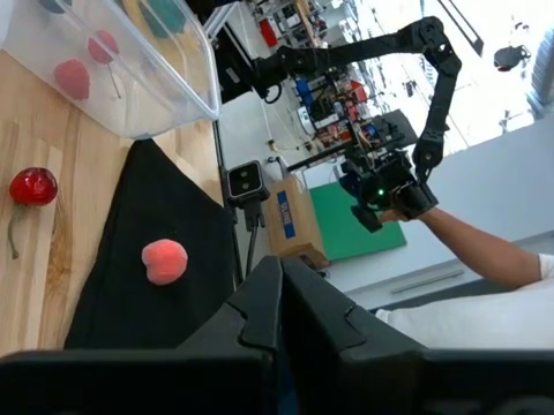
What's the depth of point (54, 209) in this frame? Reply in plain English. 0.22 m.
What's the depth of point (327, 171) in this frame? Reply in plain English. 3.67 m.
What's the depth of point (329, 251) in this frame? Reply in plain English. 3.20 m.
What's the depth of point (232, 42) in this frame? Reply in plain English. 0.76 m.
